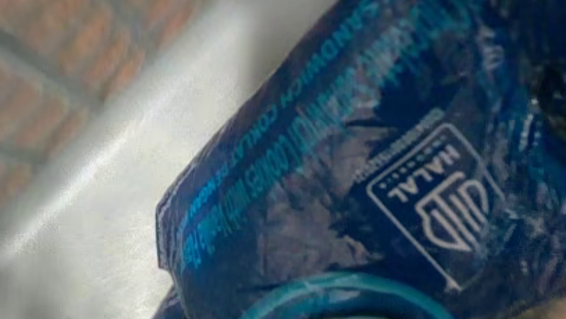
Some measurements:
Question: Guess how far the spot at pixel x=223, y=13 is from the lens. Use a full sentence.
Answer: The range from the camera to the spot at pixel x=223, y=13 is 23 centimetres.

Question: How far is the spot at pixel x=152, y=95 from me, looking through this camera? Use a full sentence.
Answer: From the lens, the spot at pixel x=152, y=95 is about 23 centimetres away.

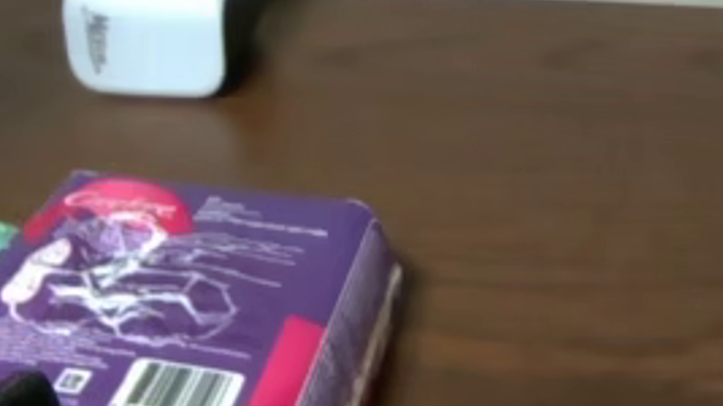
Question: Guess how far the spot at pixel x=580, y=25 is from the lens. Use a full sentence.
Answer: The range from the camera to the spot at pixel x=580, y=25 is 54 centimetres.

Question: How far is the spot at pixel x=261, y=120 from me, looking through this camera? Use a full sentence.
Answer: From the lens, the spot at pixel x=261, y=120 is about 47 centimetres away.

